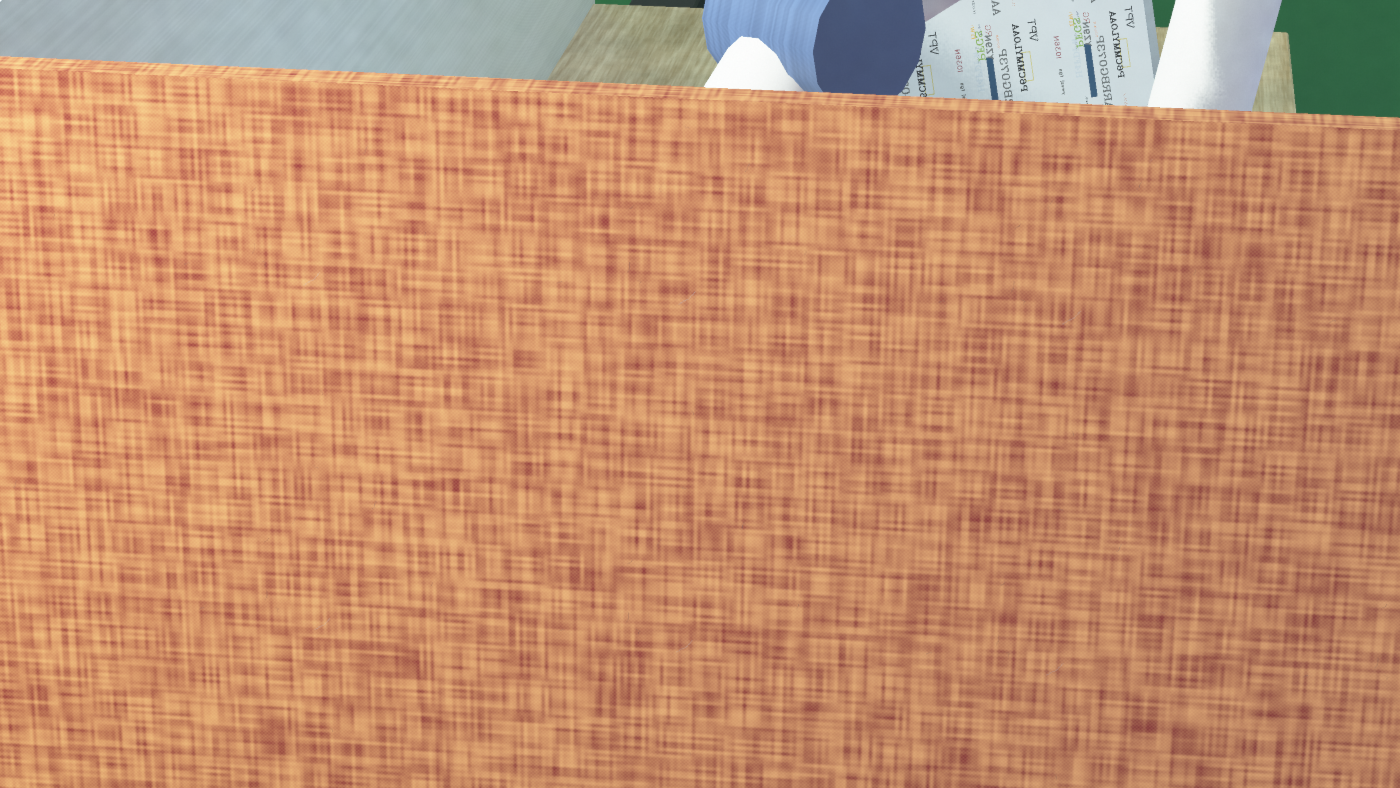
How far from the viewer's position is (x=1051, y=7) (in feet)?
9.747

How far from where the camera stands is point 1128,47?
3004mm

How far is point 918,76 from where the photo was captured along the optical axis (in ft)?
9.563

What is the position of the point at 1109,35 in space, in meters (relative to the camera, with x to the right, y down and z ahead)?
(0.341, -0.299, 2.996)

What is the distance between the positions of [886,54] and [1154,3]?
135.20 inches

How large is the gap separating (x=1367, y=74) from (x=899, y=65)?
11.016 ft

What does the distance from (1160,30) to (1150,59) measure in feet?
1.826

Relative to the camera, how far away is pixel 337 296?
168.0 centimetres

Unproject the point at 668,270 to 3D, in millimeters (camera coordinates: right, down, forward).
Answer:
(-15, -57, 1655)

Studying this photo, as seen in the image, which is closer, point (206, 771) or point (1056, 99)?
point (206, 771)

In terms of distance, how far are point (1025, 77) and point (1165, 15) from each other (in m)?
2.349

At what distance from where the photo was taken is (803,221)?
163.8cm

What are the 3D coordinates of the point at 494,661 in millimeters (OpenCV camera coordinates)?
(-99, 129, 1737)

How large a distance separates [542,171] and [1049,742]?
1.200 feet

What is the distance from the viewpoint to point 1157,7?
5255mm

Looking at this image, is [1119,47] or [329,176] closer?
[329,176]

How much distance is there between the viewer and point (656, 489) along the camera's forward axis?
66.70 inches

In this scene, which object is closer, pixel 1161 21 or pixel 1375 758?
pixel 1375 758

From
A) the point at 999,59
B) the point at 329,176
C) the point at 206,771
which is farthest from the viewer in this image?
the point at 999,59

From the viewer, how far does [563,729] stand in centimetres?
174.5

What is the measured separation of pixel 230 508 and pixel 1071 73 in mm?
1400

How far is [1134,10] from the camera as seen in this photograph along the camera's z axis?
3007mm

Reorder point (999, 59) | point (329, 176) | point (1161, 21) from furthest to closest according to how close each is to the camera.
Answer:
point (1161, 21), point (999, 59), point (329, 176)
